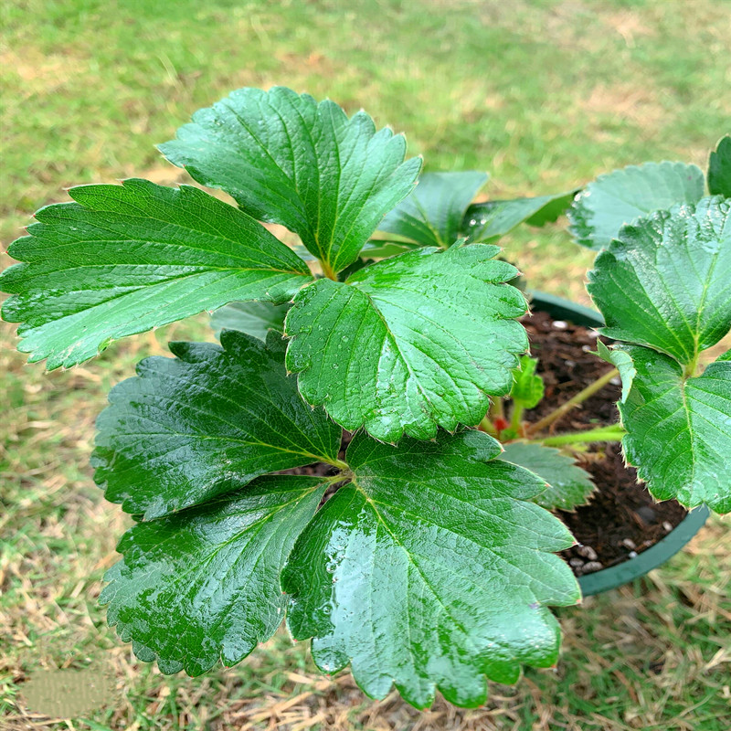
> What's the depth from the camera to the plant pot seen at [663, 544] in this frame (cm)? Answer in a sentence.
The distance from the camera to the plant pot seen at [663, 544] is 38.0cm.
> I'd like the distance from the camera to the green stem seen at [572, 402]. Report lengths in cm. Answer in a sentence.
The green stem seen at [572, 402] has a depth from the camera of 37.8cm.
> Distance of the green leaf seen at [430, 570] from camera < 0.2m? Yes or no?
No.
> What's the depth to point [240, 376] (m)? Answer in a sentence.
Point [240, 376] appears at a camera distance of 0.323m.
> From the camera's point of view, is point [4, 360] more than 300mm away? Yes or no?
Yes.
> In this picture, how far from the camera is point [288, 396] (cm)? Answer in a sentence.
From where the picture was taken, point [288, 396] is about 32.3cm away.
